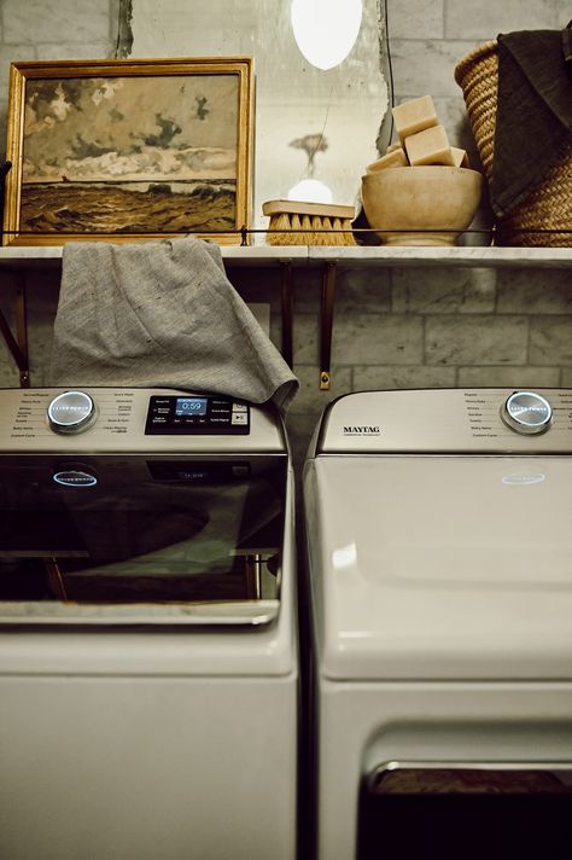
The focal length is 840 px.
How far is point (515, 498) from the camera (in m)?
1.074
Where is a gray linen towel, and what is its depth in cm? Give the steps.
Position in the image: (162, 324)
Opposite edges: (60, 290), (295, 377)
Apparent span = sqrt((295 - 60)^2 + (377 - 290)^2) = 251 px
True span ≈ 38.7 cm
Depth = focal length * true span / apparent span = 840 * 38.7 / 251 = 129.5 cm
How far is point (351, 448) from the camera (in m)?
1.238
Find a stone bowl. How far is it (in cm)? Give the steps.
Position in the image: (421, 203)
Opposite edges: (363, 208), (479, 198)
Apparent span = sqrt((479 - 363)^2 + (208 - 198)^2) = 116 px
True span ≈ 18.1 cm
Depth = focal length * true span / apparent span = 840 * 18.1 / 116 = 131.1 cm
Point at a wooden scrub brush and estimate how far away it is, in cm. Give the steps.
Position in the image: (308, 224)
Opposite edges: (263, 213), (350, 226)
Apparent span = sqrt((350 - 263)^2 + (226 - 213)^2) = 88 px
True span ≈ 14.0 cm
Depth = focal length * true span / apparent span = 840 * 14.0 / 88 = 133.6 cm
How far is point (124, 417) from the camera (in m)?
1.262
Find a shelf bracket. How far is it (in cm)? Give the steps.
Position in the image: (326, 323)
Opposite edges: (324, 390), (330, 260)
Apparent span = sqrt((330 - 324)^2 + (390 - 260)^2) = 130 px
True span ≈ 22.5 cm
Depth = focal length * true span / apparent span = 840 * 22.5 / 130 = 145.4 cm
